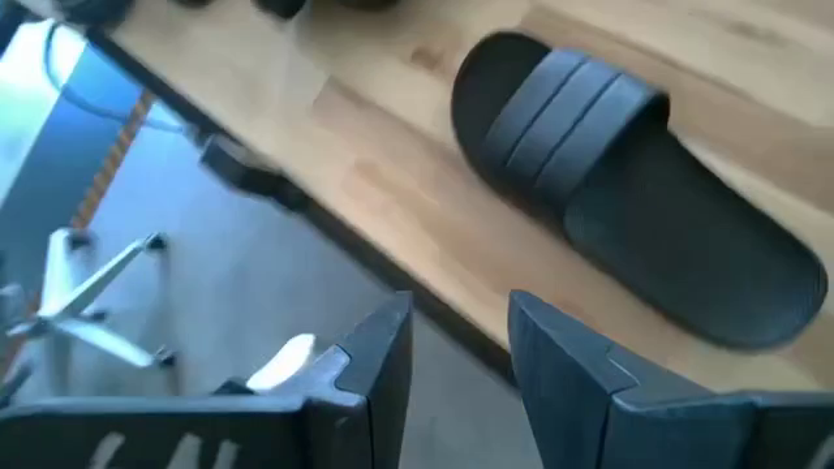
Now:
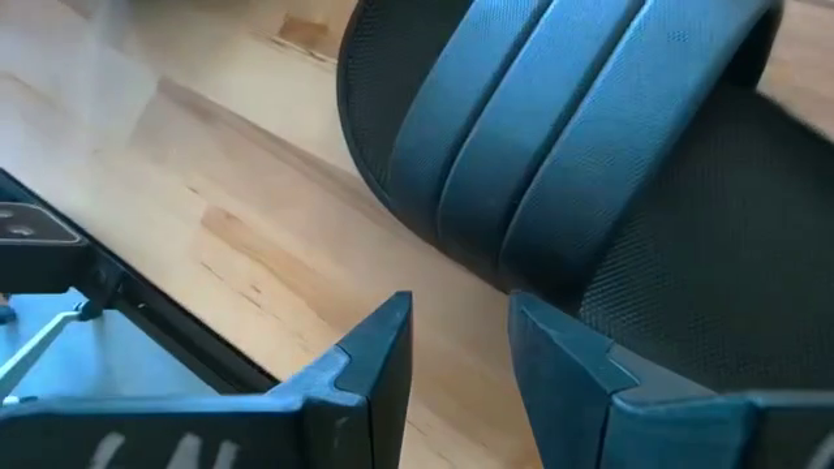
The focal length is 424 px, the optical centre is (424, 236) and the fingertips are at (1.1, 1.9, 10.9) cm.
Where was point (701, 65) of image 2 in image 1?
[622, 118]
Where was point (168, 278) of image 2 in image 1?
[328, 197]
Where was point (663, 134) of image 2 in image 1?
[601, 148]
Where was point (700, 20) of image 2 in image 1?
[624, 99]
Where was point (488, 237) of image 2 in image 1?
[525, 190]
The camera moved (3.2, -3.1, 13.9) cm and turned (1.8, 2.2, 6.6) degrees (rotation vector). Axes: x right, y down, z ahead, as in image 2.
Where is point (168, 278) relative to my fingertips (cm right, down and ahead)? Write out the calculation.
Match in image 1: (328, 197)
Lens distortion: small
Without the rotation = (328, 197) rotated by (-1.8, -2.2, -6.6) degrees = (308, 222)
Disparity in x = 308 - 168 = 140 px
Pixels from centre = 308 - 424 = -116 px
Depth = (focal length * move right - pixels from centre * move ahead) / disparity = (424 * 3.2 - (-116) * 13.9) / 140 = (1356.8 - (-1612.4)) / 140 = 2969.2 / 140 = 21.2 cm
Right of the camera = (x - centre x) * depth / focal length = (168 - 424) * 21.2 / 424 = -12.8 cm
Down from the camera = (y - centre y) * depth / focal length = (278 - 236) * 21.2 / 424 = 2.1 cm
Offset = (right, down, depth) - fingertips = (-12.8, 2.1, 21.2) - (1.1, 1.9, 10.9) = (-13.9, 0.2, 10.3) cm
Would the fingertips close on that exact spot? no
